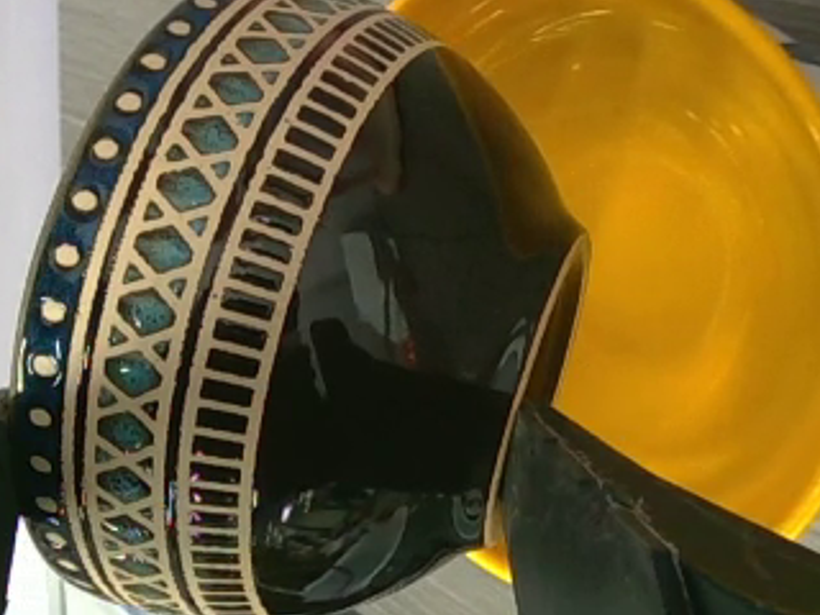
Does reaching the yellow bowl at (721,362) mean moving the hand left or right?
Pretty sure it's right.
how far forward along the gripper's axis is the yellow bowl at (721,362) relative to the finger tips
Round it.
Approximately 4 centimeters.
